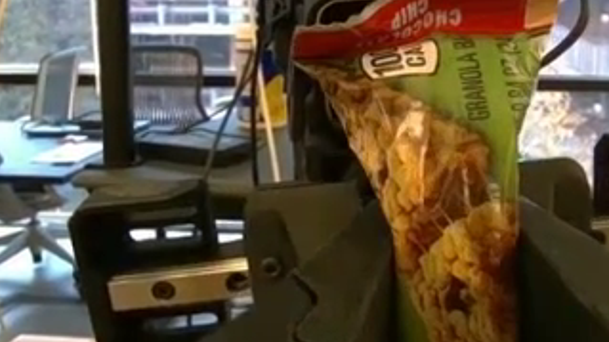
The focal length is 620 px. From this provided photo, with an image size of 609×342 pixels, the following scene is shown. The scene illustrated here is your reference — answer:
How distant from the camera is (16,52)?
11.362 feet

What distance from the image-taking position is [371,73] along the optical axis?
100mm

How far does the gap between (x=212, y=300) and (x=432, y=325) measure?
106mm

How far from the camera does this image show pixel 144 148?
3.387 ft

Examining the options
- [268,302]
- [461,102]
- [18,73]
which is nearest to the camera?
[268,302]

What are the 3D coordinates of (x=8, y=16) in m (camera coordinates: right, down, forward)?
(-1.554, -0.828, 3.429)

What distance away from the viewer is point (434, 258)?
0.092m

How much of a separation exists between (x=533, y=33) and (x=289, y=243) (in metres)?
0.093

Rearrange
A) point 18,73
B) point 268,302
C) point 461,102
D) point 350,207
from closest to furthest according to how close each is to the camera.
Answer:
point 268,302 → point 461,102 → point 350,207 → point 18,73

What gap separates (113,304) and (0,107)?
371.3 cm

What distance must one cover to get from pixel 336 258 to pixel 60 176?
178.1 centimetres

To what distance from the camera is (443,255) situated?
0.092m

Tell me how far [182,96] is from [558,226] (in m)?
3.221

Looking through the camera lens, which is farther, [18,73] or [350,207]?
[18,73]

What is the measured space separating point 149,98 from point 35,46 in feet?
2.333

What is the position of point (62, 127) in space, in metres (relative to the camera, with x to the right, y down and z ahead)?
(-0.856, -0.163, 2.326)

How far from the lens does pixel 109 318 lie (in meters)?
0.187

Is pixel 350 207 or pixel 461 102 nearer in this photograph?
pixel 461 102

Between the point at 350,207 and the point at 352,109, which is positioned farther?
the point at 350,207

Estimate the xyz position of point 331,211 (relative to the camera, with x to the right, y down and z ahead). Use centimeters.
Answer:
(0.8, 1.0, 16.5)

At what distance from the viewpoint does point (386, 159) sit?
0.319ft

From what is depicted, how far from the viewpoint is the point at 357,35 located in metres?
0.101

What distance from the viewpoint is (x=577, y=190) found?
16.1cm
